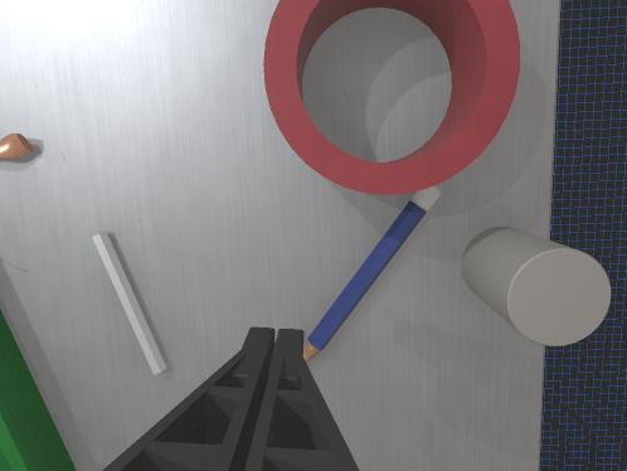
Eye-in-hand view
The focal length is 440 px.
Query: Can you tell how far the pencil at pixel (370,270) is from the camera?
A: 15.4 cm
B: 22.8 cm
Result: B
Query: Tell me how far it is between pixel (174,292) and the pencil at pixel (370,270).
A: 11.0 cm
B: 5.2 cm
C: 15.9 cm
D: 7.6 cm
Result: A
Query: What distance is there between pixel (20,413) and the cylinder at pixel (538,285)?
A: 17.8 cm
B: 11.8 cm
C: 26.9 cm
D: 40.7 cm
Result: C
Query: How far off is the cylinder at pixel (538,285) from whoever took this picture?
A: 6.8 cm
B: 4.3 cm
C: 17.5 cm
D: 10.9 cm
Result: C
